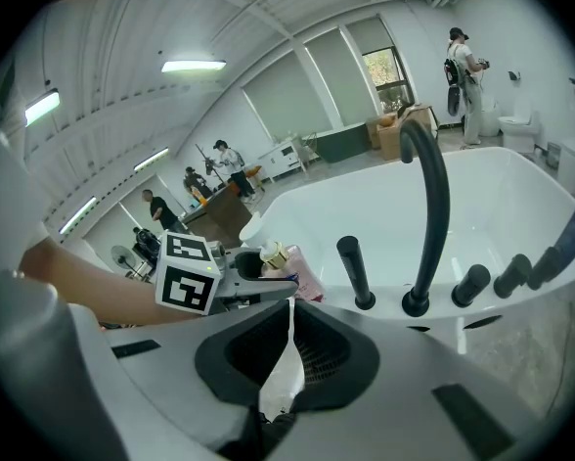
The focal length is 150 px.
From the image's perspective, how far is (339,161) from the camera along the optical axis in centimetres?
271.0

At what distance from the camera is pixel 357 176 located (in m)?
0.748

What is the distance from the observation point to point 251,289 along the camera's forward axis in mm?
190

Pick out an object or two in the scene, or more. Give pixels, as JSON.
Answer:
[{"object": "bottle", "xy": [293, 270]}]

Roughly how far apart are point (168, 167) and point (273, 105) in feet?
14.602

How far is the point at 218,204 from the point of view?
5.336ft

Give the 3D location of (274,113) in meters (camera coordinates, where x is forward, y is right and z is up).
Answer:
(3.026, -0.352, 2.884)

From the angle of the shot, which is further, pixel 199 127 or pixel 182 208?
pixel 182 208

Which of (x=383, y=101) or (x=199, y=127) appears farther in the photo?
(x=199, y=127)

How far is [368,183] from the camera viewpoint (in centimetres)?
73.4

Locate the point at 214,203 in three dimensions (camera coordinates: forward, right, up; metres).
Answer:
(1.586, -0.838, 0.307)

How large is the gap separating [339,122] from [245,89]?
247.0 centimetres

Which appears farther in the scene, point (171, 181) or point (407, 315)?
point (171, 181)

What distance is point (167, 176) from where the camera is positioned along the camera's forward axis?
444.8 centimetres

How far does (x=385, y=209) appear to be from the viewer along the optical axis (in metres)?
0.758

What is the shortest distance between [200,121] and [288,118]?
107.51 inches

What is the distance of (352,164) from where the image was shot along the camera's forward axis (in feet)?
7.667

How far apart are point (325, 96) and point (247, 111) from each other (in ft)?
6.414
